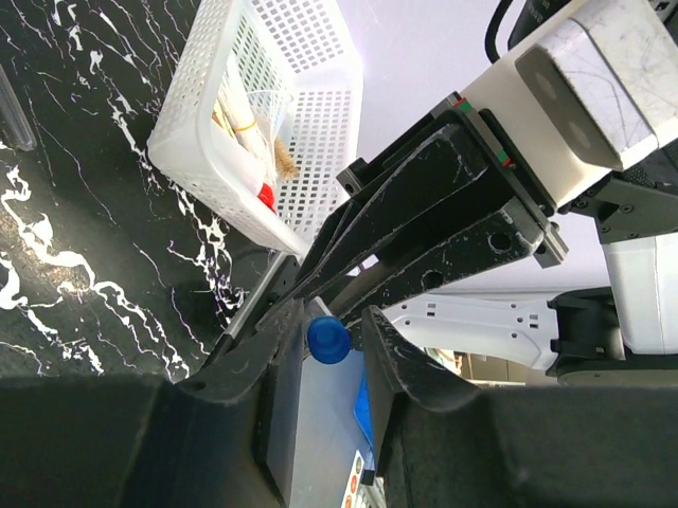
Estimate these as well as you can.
Question: I'm wondering whether the blue cap is less wide than 0.9 inches. Reply YES or NO.
Answer: YES

Question: Compare the depth of the white basket and the blue cap. Which is farther?
Answer: The white basket

